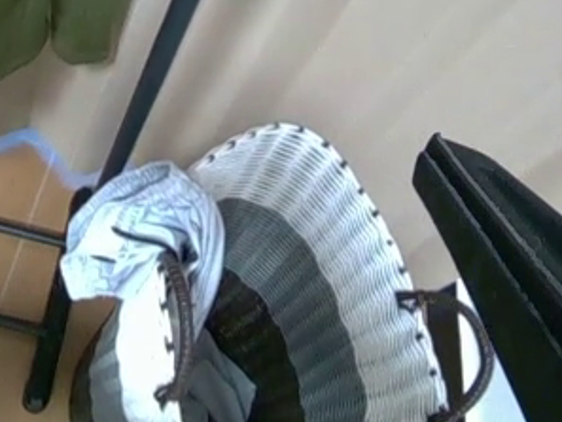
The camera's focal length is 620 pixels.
I'd like the distance from the camera to point (492, 14). Roughly is fine. Write numbers in words. seventy-eight centimetres
Camera distance of point (341, 258)? Roughly is fine. Write numbers in words. eighty-five centimetres
Please tell me whether point (146, 334) or point (508, 46) is farther from the camera. point (508, 46)
Which sits closer to the camera, point (411, 301) or point (101, 254), in this frame? point (101, 254)
What depth does the camera see point (180, 0) at? Roughly is fine. Write numbers in words. seventy-one centimetres
What's the distance between point (101, 254) and point (492, 14)? Roughly is fine. Write numbers in words. fifty-four centimetres
